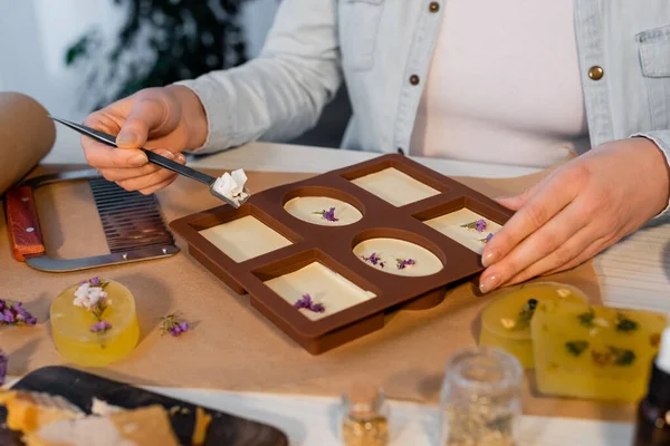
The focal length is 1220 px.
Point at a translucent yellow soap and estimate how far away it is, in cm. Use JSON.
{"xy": [594, 350], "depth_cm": 68.7}
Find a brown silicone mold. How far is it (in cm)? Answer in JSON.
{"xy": [341, 249], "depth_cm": 78.8}
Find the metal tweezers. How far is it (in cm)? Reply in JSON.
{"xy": [159, 161], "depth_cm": 85.1}
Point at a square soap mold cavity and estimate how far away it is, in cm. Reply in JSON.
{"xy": [317, 289], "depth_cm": 76.7}
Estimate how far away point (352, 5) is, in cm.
105.6
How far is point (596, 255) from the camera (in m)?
0.83
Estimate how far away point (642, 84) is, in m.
0.96
